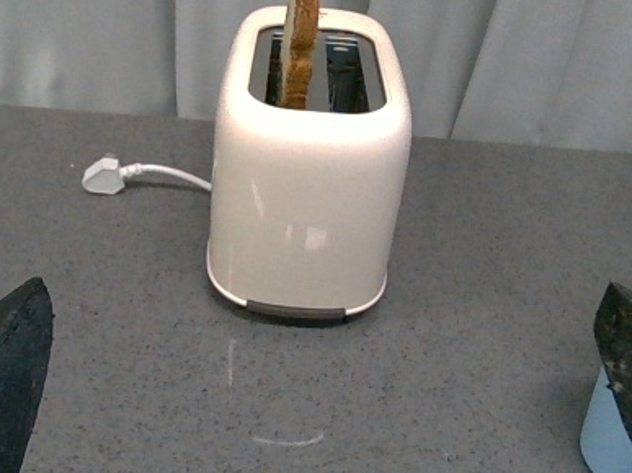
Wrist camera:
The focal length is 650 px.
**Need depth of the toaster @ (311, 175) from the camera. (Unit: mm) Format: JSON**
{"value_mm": 405}

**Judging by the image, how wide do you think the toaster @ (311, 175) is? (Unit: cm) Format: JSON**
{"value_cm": 12.3}

